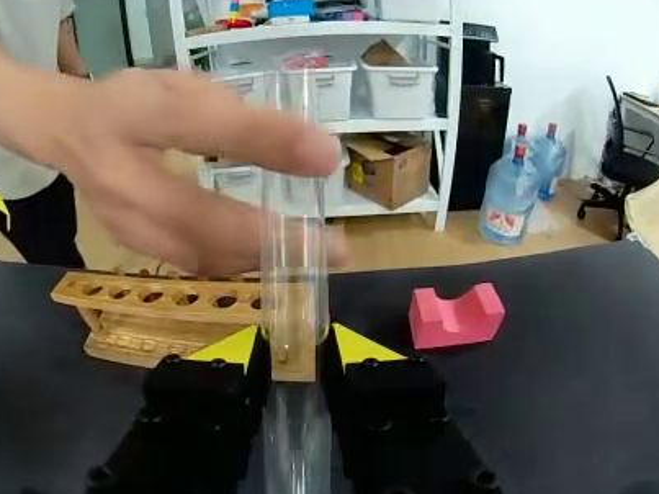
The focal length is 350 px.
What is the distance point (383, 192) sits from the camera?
5.141 ft

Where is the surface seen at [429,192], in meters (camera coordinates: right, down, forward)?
(0.523, -0.276, 1.740)

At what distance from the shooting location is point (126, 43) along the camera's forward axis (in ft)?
8.096

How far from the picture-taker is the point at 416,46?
1.576 metres

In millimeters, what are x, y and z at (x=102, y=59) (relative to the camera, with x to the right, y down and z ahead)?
(-2302, -1837, 2557)

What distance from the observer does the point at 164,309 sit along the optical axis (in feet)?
0.751

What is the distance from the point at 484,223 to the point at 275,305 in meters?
1.744

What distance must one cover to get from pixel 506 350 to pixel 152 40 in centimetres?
352.3

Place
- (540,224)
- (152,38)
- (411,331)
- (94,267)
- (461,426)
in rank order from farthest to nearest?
(152,38)
(540,224)
(94,267)
(411,331)
(461,426)

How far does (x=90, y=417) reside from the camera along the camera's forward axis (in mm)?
225

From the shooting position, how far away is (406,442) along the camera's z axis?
68 mm

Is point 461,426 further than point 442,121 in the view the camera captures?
No

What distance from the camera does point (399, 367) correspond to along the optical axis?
88mm

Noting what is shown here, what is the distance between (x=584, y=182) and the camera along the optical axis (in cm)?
207.6

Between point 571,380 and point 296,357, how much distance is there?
0.294 meters

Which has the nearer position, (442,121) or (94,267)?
(442,121)

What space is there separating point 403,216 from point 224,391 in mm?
1819

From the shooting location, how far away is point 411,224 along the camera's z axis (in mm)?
1770

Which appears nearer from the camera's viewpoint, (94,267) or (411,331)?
(411,331)

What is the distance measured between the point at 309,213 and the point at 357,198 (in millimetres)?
1574

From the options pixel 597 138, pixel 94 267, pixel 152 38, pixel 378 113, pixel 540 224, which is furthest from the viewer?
pixel 152 38

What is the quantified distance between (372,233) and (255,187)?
61.1cm

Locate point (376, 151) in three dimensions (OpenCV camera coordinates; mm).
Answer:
(210, -412, 1456)
